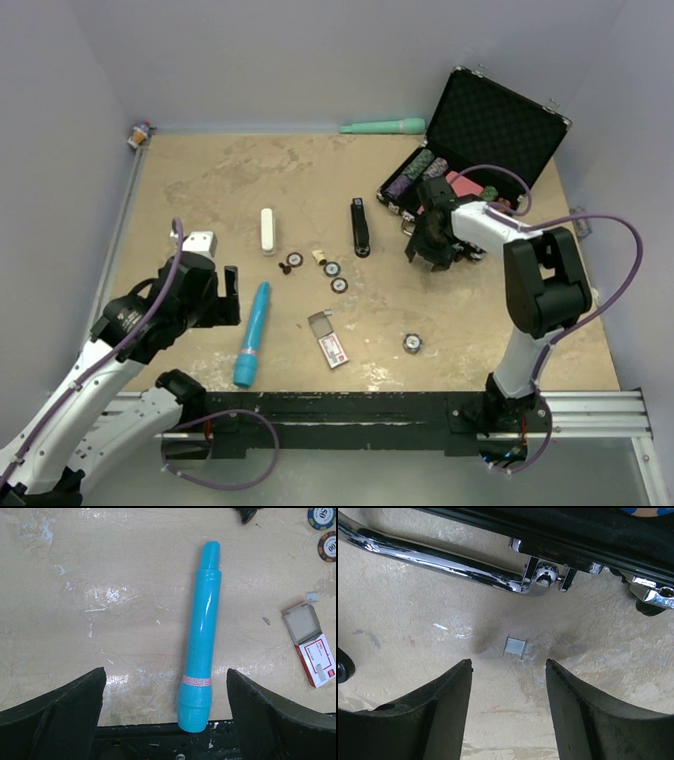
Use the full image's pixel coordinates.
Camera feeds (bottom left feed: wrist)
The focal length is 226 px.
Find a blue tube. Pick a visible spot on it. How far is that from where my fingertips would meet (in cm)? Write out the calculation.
Where the fingertips would meet: pixel (166, 672), depth ≈ 14.8 cm
Blue tube: pixel (202, 639), depth ≈ 27.0 cm
Ahead = object depth - fingertip depth = 27.0 - 14.8 = 12.2 cm
Right of the fingertips ≈ 3.6 cm
Down from the fingertips ≈ -2.0 cm
Straight-line distance = √(ahead² + right² + down²) = √(12.2² + 3.6² + (-2.0)²) = 12.9 cm
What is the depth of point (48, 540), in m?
0.274
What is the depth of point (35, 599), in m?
0.282
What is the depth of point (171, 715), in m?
0.317
